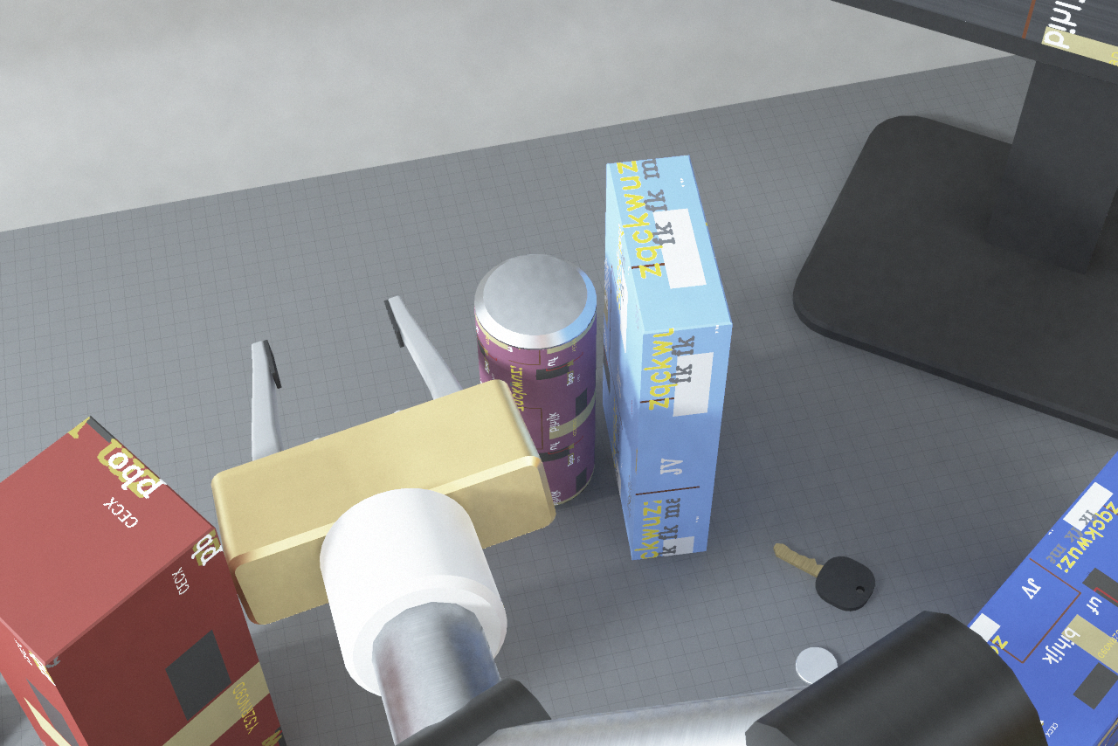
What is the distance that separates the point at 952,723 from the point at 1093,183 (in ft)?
1.612

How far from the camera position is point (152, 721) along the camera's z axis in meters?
0.622

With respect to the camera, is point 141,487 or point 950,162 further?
point 950,162

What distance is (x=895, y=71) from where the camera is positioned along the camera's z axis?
44.04 inches

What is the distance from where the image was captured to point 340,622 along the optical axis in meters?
0.595

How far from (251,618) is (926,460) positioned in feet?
1.176

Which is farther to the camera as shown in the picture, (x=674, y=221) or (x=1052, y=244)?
(x=1052, y=244)

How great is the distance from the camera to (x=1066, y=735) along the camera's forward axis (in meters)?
0.638

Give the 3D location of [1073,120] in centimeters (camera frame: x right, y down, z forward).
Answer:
(25.0, -12.2, 81.9)

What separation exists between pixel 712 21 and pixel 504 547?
40.4 centimetres

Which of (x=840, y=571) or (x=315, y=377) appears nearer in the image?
(x=840, y=571)

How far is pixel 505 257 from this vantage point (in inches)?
36.06

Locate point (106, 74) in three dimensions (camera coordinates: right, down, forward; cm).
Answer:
(-26.0, -17.2, 96.9)

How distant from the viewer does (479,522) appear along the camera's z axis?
2.117 ft

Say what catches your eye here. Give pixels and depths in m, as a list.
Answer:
- can (544, 359): 0.720 m
- key (834, 578): 0.790 m

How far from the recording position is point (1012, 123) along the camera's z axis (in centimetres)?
97.3

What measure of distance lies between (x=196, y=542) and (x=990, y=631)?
1.018 feet

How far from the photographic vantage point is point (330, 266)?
91.3 centimetres
